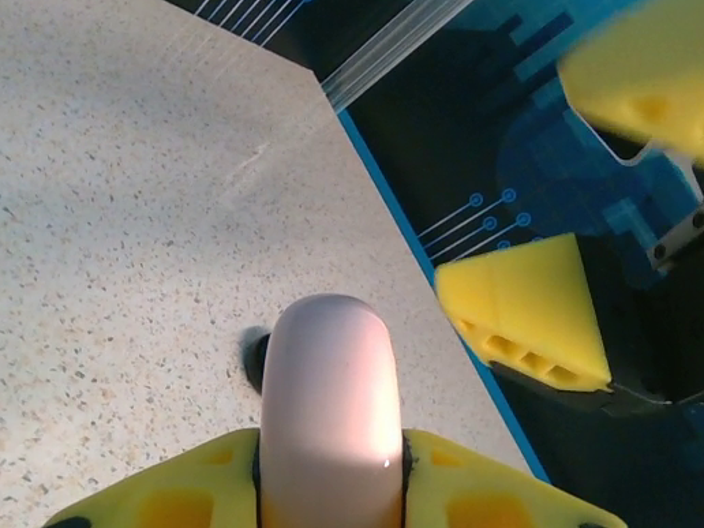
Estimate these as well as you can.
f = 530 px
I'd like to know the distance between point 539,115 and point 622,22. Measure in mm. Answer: They're about 621 millimetres apart.
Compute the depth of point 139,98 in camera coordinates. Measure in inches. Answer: 16.1 inches or so.
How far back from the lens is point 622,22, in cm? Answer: The camera is 10.4 centimetres from point 622,22.
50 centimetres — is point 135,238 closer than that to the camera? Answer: Yes
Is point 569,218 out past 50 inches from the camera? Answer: No
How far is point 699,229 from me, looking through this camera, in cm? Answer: It's about 17.9 centimetres away.
